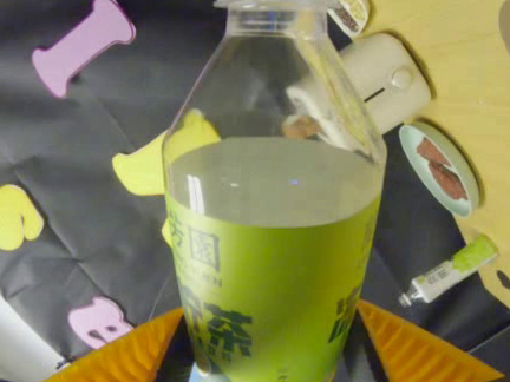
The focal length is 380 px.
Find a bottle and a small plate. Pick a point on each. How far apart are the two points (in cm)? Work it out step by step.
Bottle: at (278, 175), depth ≈ 8.4 cm
Small plate: at (456, 198), depth ≈ 61.0 cm
Difference in the image plane ≈ 33.7 cm
Depth difference = 61.0 − 8.4 = 52.6 cm
Total distance = √(difference in the image plane² + depth difference²) = √(33.7² + 52.6²) = 62.5 cm
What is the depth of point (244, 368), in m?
0.100
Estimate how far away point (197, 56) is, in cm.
76.6
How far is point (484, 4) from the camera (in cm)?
29.8
